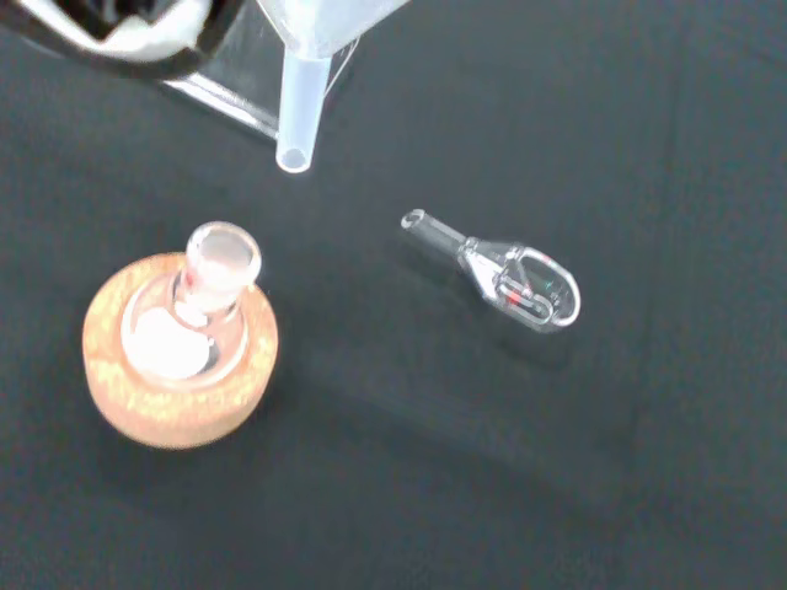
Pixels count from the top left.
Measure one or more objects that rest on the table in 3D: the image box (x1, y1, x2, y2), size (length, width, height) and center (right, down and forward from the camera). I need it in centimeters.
1. round wooden stand: [82, 253, 278, 449]; [7.7, 7.4, 3.2]; [-9.3, 2.7, 32.7] cm

